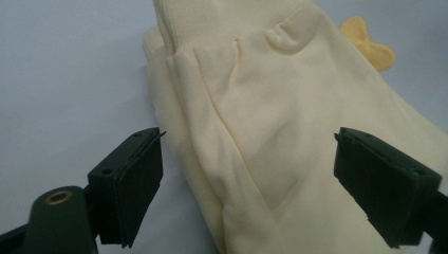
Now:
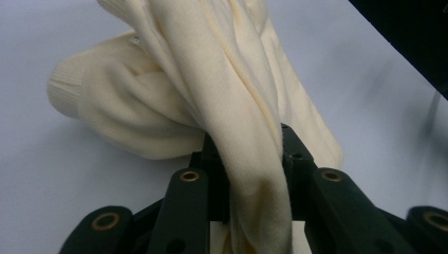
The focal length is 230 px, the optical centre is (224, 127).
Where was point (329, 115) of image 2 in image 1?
[428, 106]
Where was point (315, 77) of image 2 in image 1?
[405, 65]
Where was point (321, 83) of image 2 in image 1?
[414, 70]
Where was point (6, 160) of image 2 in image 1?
[114, 145]
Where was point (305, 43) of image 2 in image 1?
[389, 29]
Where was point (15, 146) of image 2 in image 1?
[120, 134]
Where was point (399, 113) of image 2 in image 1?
out of view
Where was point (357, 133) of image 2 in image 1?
out of view
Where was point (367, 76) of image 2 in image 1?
out of view
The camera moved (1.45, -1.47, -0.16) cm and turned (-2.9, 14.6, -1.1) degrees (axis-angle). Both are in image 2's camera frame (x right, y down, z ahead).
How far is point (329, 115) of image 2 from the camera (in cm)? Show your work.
Match in image 1: (428, 106)
Lens distortion: small
Without the rotation = (428, 106) rotated by (2.9, -14.6, 1.1) degrees = (342, 101)
Disparity in y = 101 - 115 = -14 px
Pixels from centre = 101 - 127 = -26 px
Depth = (focal length * move down - pixels from centre * move ahead) / disparity = (230 * (-1.47) - (-26) * (-0.16)) / (-14) = (-338.1 - 4.16) / (-14) = -342.26 / (-14) = 24.4 cm
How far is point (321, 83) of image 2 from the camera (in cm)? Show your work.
Match in image 1: (414, 70)
Lens distortion: small
Without the rotation = (414, 70) rotated by (2.9, -14.6, 1.1) degrees = (334, 70)
Disparity in x = 334 - 321 = 13 px
Pixels from centre = 334 - 224 = 110 px
Depth = (focal length * move right - pixels from centre * move ahead) / disparity = (230 * 1.45 - 110 * (-0.16)) / 13 = (333.5 - (-17.6)) / 13 = 351.1 / 13 = 27.0 cm
